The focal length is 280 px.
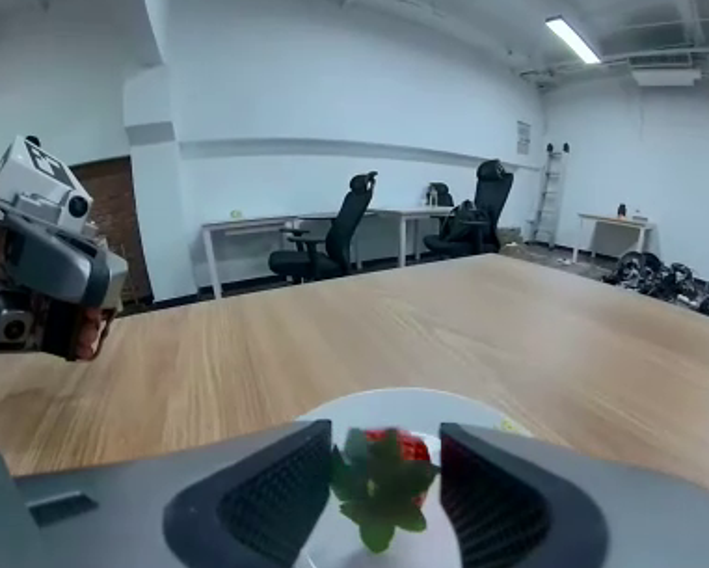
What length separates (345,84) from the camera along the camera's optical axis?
2713mm

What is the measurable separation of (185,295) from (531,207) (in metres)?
5.525

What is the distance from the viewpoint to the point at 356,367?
229 mm

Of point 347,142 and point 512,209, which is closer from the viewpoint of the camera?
point 347,142

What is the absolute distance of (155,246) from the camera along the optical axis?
7.712 ft

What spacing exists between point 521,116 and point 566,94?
1.042m

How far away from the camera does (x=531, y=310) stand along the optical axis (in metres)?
0.308

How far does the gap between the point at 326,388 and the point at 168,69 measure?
9.703ft

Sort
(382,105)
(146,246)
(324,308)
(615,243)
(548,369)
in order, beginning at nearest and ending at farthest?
(548,369)
(324,308)
(146,246)
(382,105)
(615,243)

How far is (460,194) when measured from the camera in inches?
152.23

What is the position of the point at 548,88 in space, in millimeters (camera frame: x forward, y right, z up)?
(3892, 3470, 3679)

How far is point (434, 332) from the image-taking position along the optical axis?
278 millimetres

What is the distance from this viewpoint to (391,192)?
3393mm

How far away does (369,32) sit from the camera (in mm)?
2597

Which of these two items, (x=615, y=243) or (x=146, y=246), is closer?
(x=146, y=246)

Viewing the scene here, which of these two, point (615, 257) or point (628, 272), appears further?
point (615, 257)

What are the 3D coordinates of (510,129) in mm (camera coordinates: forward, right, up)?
(3886, 2512, 2580)

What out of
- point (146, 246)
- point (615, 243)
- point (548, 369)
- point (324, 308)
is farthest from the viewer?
point (615, 243)

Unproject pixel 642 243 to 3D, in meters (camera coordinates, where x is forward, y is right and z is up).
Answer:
(2.754, 3.988, 0.620)

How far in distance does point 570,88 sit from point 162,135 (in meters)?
5.970

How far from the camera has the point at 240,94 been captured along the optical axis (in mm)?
2345

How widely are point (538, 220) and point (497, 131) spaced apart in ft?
6.312

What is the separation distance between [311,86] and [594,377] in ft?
10.748
